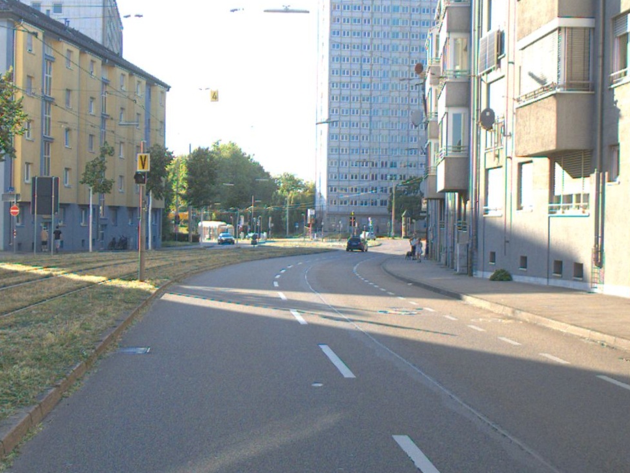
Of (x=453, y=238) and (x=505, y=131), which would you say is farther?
(x=453, y=238)

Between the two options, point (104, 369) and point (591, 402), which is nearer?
point (591, 402)

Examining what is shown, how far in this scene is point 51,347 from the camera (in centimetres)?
1108

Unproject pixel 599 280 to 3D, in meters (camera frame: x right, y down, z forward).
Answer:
(6.48, 0.95, 24.47)

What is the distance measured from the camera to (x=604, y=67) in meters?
24.4

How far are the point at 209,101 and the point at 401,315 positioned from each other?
18.5m

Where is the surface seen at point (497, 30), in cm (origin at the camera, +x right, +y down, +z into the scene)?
(579, -622, 3373)

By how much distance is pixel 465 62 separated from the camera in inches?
1576

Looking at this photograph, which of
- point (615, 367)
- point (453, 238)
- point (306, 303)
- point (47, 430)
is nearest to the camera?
point (47, 430)

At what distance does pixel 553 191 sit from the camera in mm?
28297

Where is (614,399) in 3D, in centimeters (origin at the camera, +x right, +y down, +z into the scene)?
(273, 142, 984)

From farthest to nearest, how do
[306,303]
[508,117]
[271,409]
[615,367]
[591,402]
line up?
1. [508,117]
2. [306,303]
3. [615,367]
4. [591,402]
5. [271,409]

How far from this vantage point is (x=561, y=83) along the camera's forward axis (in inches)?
986

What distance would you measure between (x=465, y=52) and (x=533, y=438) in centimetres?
3349

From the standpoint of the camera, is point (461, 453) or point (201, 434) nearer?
point (461, 453)

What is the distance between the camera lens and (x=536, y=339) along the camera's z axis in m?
15.0

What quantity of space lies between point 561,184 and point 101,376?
19.3 meters

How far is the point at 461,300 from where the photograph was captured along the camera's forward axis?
2353 cm

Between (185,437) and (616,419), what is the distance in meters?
3.67

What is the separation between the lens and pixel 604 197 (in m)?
24.3

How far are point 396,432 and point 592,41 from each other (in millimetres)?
19040

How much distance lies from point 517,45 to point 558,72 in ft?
11.1

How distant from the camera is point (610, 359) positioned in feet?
41.9
